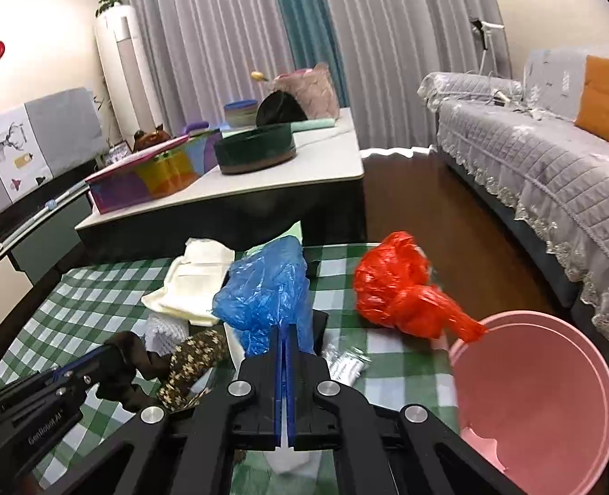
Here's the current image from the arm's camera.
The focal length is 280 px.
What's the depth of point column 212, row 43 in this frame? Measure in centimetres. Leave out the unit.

164.5

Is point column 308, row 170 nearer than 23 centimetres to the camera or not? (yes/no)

no

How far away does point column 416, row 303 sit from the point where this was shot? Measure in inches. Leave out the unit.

8.4

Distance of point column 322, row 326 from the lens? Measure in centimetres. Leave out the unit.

23.8

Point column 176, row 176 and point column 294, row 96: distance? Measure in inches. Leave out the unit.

21.0

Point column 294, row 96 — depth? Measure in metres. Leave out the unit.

0.788

